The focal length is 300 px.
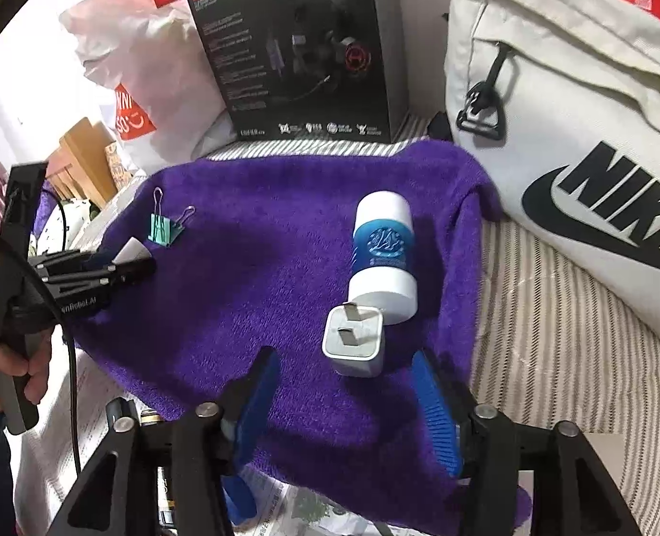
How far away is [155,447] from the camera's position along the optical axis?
0.059 m

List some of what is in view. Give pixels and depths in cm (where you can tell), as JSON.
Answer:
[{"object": "clip", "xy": [164, 230], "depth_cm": 24.9}, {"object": "blue-and-white tube", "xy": [383, 259], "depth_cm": 14.6}, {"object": "white plug adapter", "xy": [354, 343], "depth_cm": 12.8}, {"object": "cream Nike bag", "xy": [590, 153]}]

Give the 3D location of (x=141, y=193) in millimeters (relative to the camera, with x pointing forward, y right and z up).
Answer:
(279, -216, 86)

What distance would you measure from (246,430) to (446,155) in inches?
7.94

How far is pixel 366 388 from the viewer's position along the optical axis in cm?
14.2

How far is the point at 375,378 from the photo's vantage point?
144 mm

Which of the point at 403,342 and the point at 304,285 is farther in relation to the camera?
the point at 304,285

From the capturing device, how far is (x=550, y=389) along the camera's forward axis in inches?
4.64

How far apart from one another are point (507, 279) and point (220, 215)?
244 mm

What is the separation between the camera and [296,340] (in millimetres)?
168

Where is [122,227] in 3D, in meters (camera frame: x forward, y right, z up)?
(0.257, -0.222, 0.045)

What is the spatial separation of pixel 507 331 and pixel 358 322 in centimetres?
9.1

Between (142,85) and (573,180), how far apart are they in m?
0.405

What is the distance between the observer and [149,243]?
0.265 metres

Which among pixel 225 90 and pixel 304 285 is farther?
pixel 225 90

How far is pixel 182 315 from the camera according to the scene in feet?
0.647

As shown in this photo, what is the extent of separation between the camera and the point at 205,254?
23.2 cm
